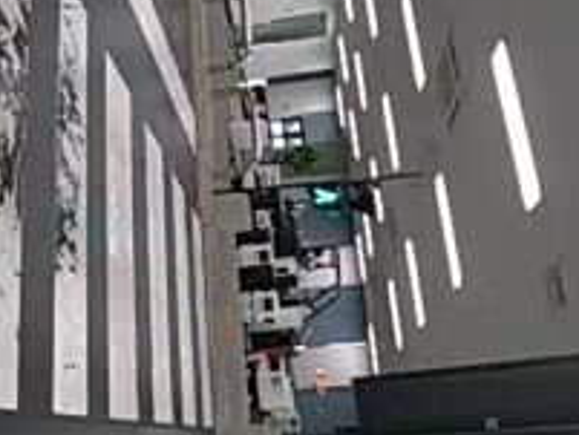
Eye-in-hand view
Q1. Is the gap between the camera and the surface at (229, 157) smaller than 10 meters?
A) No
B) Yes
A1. B)

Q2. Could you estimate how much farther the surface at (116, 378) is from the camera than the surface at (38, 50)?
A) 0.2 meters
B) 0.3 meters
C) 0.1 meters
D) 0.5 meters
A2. D)

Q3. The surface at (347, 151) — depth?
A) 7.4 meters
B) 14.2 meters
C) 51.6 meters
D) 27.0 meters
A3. A)

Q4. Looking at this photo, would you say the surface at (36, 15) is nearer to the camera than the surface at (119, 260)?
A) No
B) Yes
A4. B)

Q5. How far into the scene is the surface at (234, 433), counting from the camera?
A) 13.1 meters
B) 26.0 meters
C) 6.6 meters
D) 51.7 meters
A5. C)

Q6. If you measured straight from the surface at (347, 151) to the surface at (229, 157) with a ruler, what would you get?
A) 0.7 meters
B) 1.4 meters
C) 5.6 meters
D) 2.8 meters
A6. B)

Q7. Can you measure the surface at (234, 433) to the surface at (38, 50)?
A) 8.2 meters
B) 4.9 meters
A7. B)

